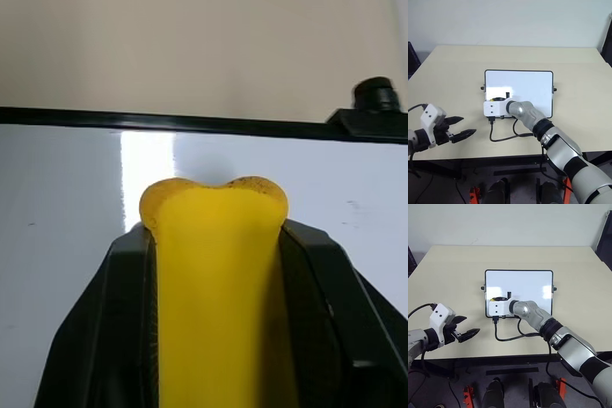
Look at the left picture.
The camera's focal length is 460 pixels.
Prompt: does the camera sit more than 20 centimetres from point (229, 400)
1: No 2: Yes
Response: 1: No

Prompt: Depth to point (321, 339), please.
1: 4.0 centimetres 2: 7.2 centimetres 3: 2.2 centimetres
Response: 2: 7.2 centimetres

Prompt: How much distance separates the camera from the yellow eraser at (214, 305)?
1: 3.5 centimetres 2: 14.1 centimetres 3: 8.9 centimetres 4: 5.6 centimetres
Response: 3: 8.9 centimetres

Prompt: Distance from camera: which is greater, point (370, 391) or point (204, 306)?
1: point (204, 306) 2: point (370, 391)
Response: 1: point (204, 306)

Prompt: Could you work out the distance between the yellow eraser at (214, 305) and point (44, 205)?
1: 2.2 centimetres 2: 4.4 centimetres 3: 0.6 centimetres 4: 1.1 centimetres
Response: 2: 4.4 centimetres

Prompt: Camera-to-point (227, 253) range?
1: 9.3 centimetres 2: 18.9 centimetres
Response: 1: 9.3 centimetres

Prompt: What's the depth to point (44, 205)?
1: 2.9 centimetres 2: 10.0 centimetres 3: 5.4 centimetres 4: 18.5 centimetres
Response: 2: 10.0 centimetres

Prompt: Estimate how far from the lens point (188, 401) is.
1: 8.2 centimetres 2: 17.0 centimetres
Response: 1: 8.2 centimetres

